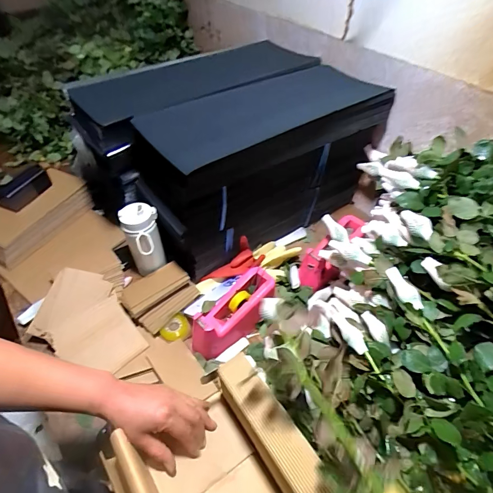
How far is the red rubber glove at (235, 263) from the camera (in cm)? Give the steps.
Opposite edges: (244, 235), (202, 281)
Actual span ≈ 14.7 cm
Span in pixels = sqrt((244 - 202)^2 + (281 - 235)^2) = 62 px
Focal length ≈ 350 px
Depth = focal length * actual span / span in pixels = 350 * 14.7 / 62 = 83.0 cm
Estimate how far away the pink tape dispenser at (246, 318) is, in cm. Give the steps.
Opposite edges: (192, 350), (274, 279)
Actual span ≈ 22.8 cm
Span in pixels = sqrt((274 - 192)^2 + (350 - 279)^2) = 108 px
Depth = focal length * actual span / span in pixels = 350 * 22.8 / 108 = 73.9 cm
